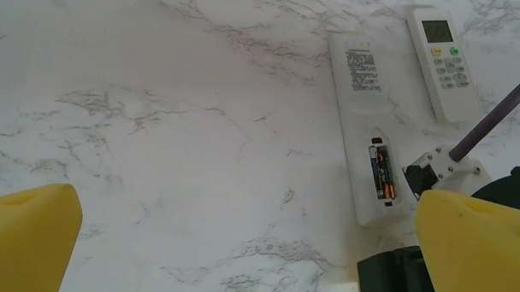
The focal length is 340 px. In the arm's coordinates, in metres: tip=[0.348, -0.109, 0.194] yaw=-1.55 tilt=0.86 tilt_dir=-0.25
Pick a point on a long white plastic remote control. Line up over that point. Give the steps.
Long white plastic remote control: at (448, 80)
Spot straight below the gripper: (180, 204)
Error right in the picture ~ 0.272 m
Error up in the picture ~ 0.129 m
Picture right, in the arm's axes = (cos(yaw), sin(yaw)) = (cos(-1.55), sin(-1.55)) = (0.021, -1.000)
Picture up, in the arm's axes = (-sin(yaw), cos(yaw)) = (1.000, 0.021)
Move = error right * picture right + error up * picture up = 0.272 * (0.021, -1.000) + 0.129 * (1.000, 0.021) = (0.135, -0.269) m
Target = tip + move = (0.348, -0.109) + (0.135, -0.269) = (0.483, -0.378) m
Distance to move = sqrt(0.135**2 + (-0.269)**2) = 0.301 m
Lined up before the move (within 0.02 m)? 0.301 >= 0.02, so no
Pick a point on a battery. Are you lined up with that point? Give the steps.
Battery: at (380, 160)
Spot straight below the gripper: (180, 204)
Error right in the picture ~ 0.174 m
Error up in the picture ~ 0.040 m
Picture right, in the arm's axes = (cos(yaw), sin(yaw)) = (cos(-1.55), sin(-1.55)) = (0.021, -1.000)
Picture up, in the arm's axes = (-sin(yaw), cos(yaw)) = (1.000, 0.021)
Move = error right * picture right + error up * picture up = 0.174 * (0.021, -1.000) + 0.040 * (1.000, 0.021) = (0.044, -0.173) m
Target = tip + move = (0.348, -0.109) + (0.044, -0.173) = (0.392, -0.282) m
Distance to move = sqrt(0.044**2 + (-0.173)**2) = 0.179 m
Lined up (within 0.02 m)? 0.179 >= 0.02, so no
